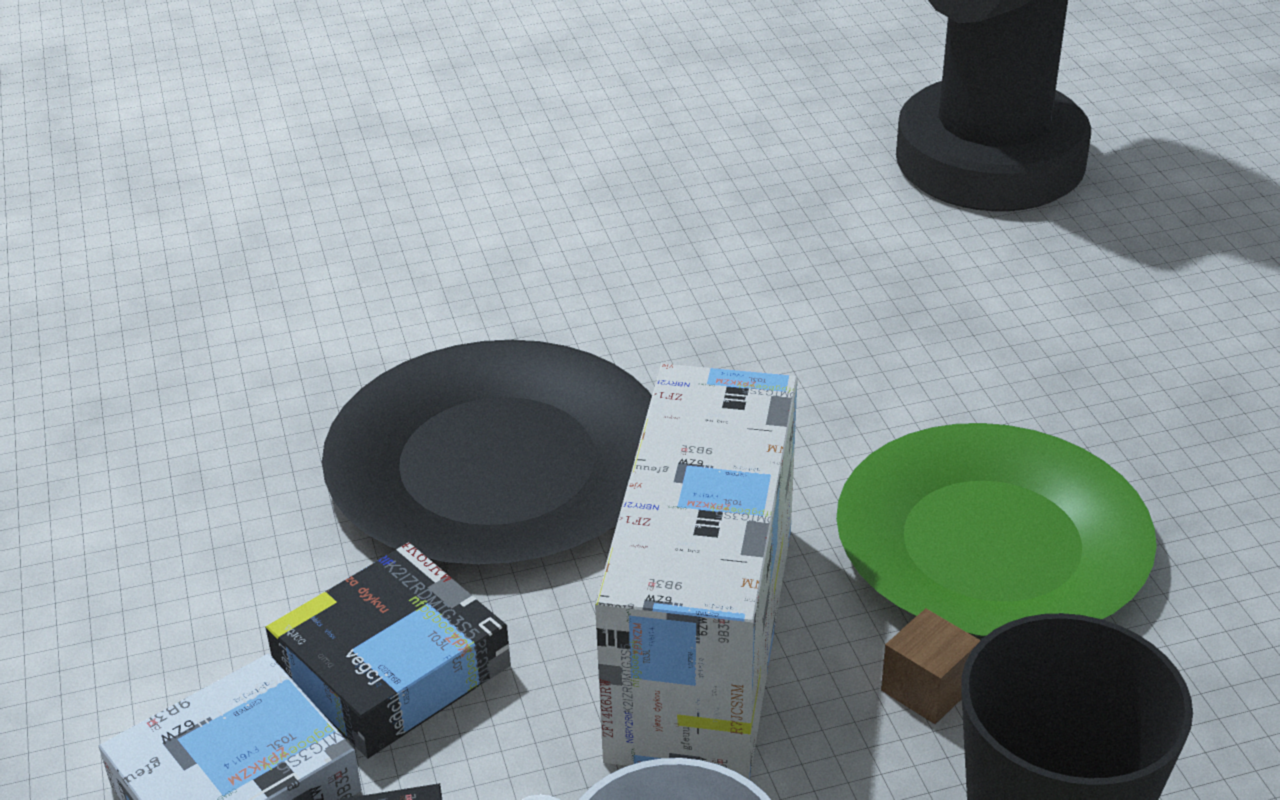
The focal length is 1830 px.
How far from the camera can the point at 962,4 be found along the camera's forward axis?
43.73 inches

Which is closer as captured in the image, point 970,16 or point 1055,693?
point 1055,693

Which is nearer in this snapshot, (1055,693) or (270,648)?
(1055,693)

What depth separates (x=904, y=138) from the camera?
3.927 ft

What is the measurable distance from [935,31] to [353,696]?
0.770 metres

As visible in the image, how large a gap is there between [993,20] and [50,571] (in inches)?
25.18

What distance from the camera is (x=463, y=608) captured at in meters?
0.869

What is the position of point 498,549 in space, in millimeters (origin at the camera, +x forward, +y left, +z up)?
(925, 72, -76)

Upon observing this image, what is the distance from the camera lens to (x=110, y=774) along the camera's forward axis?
2.672ft

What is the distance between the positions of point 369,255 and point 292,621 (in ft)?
1.154

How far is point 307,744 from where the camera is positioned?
80.6 centimetres

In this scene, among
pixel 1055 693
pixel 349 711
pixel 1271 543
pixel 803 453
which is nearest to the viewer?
pixel 1055 693

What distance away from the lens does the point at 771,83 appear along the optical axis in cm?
131.8

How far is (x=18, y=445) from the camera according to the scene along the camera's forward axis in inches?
40.03

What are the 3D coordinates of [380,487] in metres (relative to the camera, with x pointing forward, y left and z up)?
(0.968, 0.138, -0.046)

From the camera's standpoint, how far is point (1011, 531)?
0.940m

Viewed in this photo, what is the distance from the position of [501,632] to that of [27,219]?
0.527m
